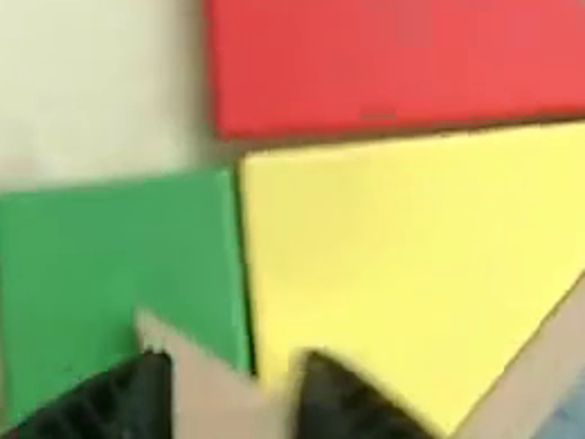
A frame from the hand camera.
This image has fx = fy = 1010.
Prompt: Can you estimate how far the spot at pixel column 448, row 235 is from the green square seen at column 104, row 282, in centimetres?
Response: 4.9

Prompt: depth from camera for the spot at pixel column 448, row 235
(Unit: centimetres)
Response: 14.6

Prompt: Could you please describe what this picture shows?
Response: It is a close-up of flat green, yellow and red pieces set near each other, with tan areas among them, a pale surface at the upper left and dark gripper tips at the bottom.

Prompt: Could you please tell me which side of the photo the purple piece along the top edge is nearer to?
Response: The right, but it's red, not purple.

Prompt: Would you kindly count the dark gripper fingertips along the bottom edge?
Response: There are two dark gripper fingertips.

